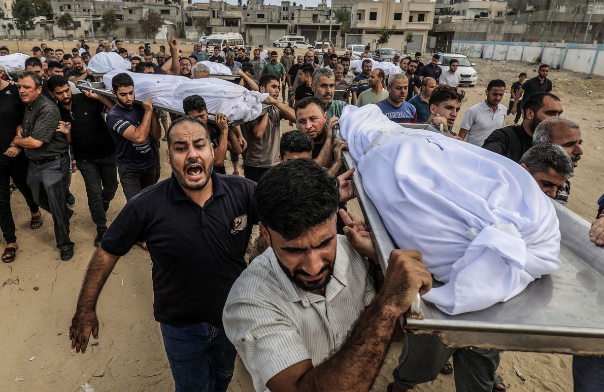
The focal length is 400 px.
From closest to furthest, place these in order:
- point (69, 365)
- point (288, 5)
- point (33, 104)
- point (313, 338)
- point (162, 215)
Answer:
point (313, 338)
point (162, 215)
point (69, 365)
point (33, 104)
point (288, 5)

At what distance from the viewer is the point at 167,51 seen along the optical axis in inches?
1323

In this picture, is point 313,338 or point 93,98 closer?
point 313,338

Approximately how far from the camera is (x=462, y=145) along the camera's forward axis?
172cm

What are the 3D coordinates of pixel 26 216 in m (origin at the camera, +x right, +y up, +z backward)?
(-3.67, -0.28, -5.49)

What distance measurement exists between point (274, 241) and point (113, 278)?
3.55 m

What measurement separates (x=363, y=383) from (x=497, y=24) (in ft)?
130

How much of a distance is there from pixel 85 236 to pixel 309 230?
4636 millimetres

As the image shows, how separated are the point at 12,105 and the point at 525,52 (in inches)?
1250

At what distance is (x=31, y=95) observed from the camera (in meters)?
4.19

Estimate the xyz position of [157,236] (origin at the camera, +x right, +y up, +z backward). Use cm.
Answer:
(-75, -21, -213)

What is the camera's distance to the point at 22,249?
4732 mm

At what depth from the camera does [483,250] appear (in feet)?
3.65

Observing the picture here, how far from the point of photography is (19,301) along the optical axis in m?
3.93

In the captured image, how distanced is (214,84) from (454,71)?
26.7 feet

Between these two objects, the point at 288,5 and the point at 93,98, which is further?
the point at 288,5

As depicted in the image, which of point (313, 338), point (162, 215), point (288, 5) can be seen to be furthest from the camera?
point (288, 5)

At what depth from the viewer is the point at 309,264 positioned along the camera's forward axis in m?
1.27

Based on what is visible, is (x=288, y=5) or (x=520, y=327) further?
(x=288, y=5)

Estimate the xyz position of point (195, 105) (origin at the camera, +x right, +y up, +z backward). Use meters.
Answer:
(-1.05, 0.90, -3.99)

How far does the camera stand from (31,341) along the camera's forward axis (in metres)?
3.45

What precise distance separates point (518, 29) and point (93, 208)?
3554cm

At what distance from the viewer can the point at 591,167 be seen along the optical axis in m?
7.65
